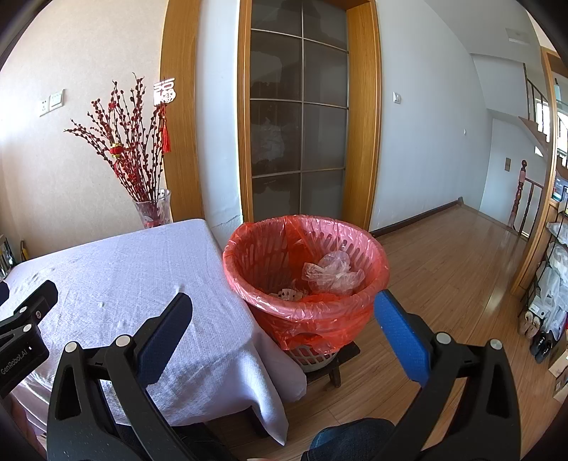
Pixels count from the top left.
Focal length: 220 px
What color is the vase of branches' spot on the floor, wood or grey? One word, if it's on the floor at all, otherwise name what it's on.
Table
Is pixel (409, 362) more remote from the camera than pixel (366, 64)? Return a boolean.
False
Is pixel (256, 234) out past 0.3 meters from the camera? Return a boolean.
True
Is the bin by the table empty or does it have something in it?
has some trash in it
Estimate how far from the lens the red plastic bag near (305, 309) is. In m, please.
About 0.250 meters.
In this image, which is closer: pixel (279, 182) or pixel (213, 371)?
Pixel (213, 371).
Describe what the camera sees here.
An indoor room with a wood-look floor, a table under a pale cloth on the left, and a red-lined bin beside it with some clear plastic inside. A vase of branches stands on the table, and behind it is a wood-framed door with dark glass panes. Black gripper parts, one with a blue inner face, fill the lower edge, and there are stairs and cluttered shelves on the right.
